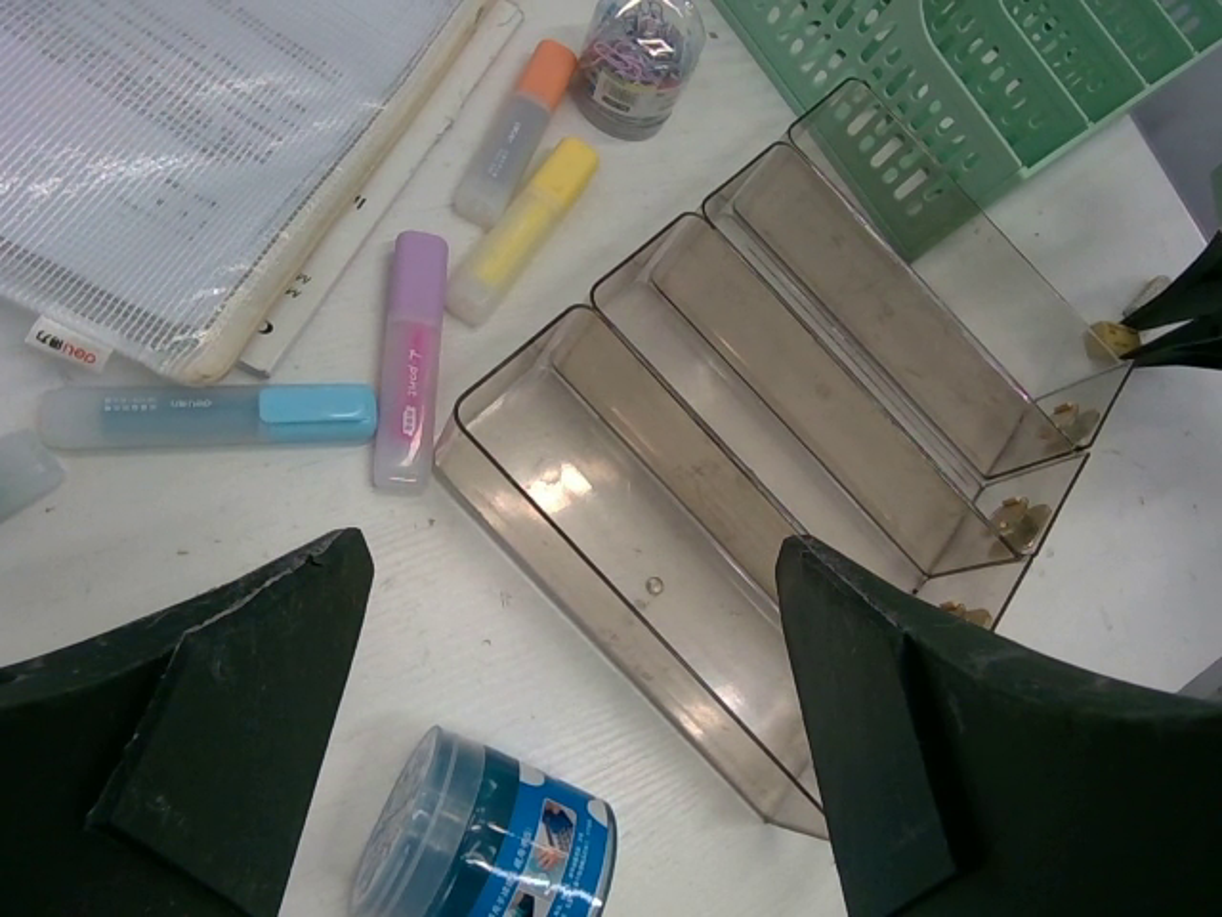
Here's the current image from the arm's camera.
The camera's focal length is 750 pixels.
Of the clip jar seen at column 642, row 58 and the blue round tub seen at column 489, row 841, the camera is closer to the blue round tub.
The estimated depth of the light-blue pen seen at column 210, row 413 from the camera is 29.0cm.
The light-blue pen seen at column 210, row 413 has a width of 2.2cm.
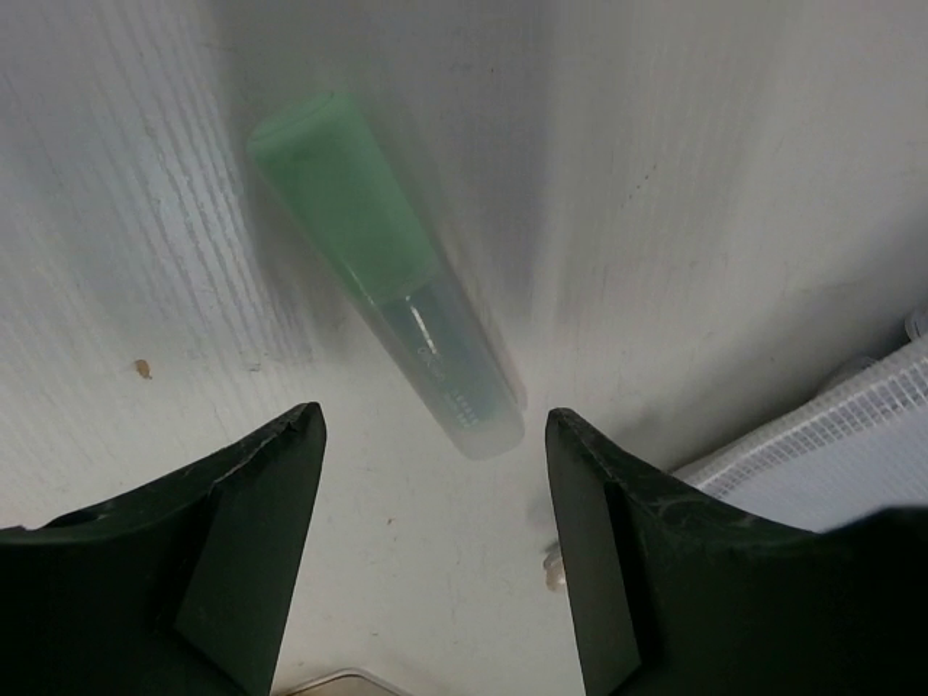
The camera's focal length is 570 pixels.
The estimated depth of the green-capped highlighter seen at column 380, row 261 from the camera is 13.1cm.
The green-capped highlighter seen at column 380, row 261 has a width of 2.4cm.
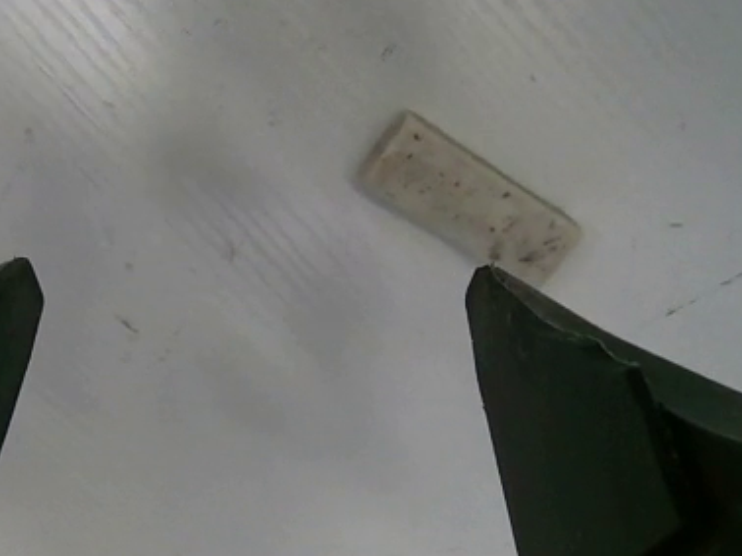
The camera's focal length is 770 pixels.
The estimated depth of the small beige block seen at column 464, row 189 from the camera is 18.7cm.
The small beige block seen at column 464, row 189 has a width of 2.2cm.
